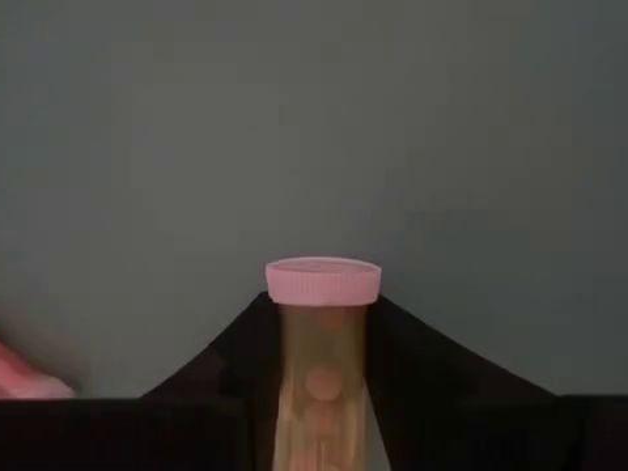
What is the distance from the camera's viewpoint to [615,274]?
0.120 m

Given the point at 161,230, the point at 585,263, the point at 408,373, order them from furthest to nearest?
the point at 161,230, the point at 585,263, the point at 408,373

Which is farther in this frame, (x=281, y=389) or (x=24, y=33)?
(x=24, y=33)

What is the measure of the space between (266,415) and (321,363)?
0.076 ft

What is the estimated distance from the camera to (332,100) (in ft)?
0.436

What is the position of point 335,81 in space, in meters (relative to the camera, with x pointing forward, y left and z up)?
(0.133, -0.006, 0.048)

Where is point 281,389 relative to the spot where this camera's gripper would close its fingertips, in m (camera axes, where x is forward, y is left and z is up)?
(-0.015, 0.009, -0.015)

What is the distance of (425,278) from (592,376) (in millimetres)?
51

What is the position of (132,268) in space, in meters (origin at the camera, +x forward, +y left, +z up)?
(0.143, 0.063, -0.012)

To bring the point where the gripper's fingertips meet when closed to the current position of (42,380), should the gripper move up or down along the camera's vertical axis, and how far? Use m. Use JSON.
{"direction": "down", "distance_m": 0.028}

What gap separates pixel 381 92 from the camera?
0.131 meters

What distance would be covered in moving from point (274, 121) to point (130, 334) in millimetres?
88

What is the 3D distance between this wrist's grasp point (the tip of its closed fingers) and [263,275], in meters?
0.032

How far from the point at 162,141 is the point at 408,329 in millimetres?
104

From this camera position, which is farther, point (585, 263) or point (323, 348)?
point (585, 263)

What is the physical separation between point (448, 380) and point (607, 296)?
0.268 feet

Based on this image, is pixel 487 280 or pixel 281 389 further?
pixel 487 280

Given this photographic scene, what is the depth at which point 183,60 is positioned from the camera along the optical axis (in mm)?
141

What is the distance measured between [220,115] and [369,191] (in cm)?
5.5

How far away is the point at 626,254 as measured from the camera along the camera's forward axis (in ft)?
0.392

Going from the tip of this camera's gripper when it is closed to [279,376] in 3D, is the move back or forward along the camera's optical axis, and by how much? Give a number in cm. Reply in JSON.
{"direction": "back", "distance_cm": 2.0}

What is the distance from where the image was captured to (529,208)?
0.405 feet

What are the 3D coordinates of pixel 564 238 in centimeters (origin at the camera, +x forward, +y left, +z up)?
(12.2, -6.9, -0.1)

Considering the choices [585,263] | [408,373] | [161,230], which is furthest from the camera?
[161,230]

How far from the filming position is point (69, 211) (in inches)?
5.80

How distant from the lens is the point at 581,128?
12.2 centimetres

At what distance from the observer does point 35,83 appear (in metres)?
0.150
